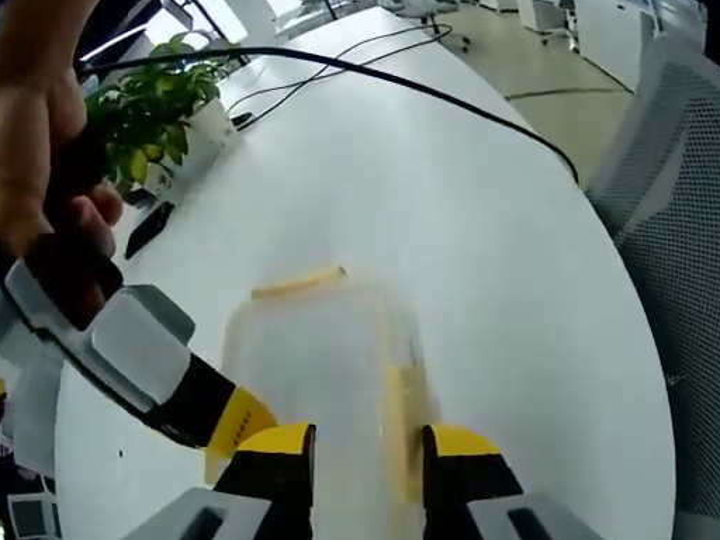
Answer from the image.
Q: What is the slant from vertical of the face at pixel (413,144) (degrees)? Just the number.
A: 90
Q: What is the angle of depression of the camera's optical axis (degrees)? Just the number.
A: 51
